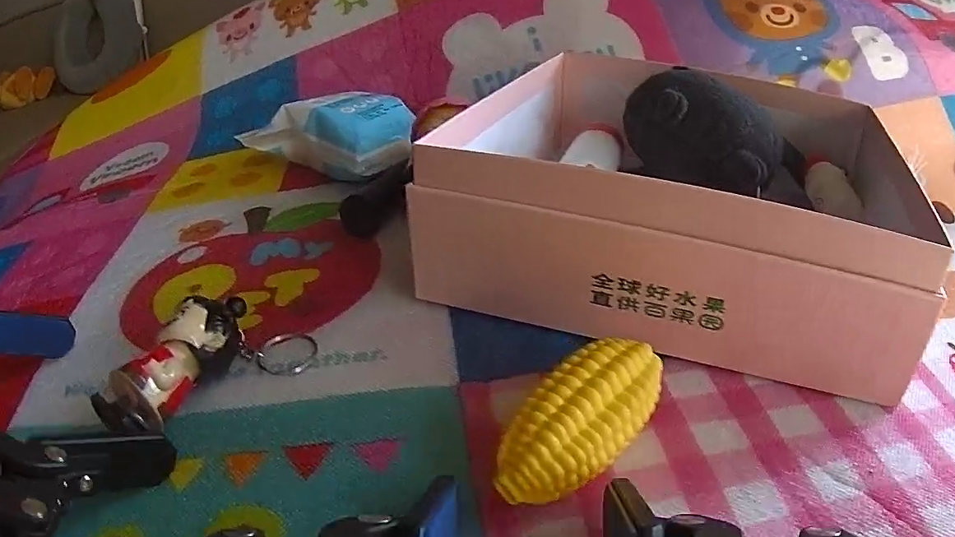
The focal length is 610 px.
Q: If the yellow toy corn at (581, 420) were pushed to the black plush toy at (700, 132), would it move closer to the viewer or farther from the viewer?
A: Farther.
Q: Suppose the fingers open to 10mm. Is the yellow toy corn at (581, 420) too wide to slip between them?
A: Yep.
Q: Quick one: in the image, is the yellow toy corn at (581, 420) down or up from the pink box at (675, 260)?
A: Down.
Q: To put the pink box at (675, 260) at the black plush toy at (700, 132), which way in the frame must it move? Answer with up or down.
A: Up.
